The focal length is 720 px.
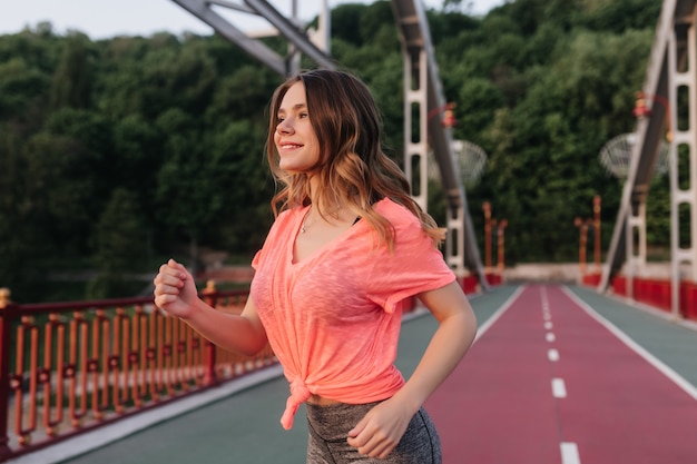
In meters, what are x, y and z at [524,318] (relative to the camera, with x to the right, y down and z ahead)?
(4.37, 2.15, 17.89)

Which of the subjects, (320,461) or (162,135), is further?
(162,135)

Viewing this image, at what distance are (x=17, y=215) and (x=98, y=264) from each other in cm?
685

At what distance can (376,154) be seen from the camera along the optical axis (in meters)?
1.62

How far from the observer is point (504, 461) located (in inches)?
191

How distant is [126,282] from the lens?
54.2 meters

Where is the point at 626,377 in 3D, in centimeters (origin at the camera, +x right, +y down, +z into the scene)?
(325, 171, 846)

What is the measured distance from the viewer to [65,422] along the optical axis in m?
14.1

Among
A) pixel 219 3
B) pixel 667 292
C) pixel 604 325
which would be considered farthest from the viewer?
pixel 667 292

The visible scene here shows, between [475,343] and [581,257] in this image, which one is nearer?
[475,343]

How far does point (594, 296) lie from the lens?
33.4 meters

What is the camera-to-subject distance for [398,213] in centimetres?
151

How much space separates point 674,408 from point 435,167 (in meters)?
27.2

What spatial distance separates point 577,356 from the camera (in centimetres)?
1038

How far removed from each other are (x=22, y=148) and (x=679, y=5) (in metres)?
50.4

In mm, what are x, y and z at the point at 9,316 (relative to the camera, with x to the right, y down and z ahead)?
(-2153, 537, 4590)

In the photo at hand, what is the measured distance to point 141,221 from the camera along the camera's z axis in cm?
6138

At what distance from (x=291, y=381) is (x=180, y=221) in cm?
6656

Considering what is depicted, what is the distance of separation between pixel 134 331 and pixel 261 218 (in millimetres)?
61187

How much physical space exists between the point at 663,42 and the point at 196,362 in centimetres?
2124

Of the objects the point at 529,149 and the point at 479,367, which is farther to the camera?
the point at 529,149

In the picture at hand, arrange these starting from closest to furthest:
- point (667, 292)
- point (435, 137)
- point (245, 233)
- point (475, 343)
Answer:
point (475, 343) < point (667, 292) < point (435, 137) < point (245, 233)

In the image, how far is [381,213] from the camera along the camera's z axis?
5.00 ft
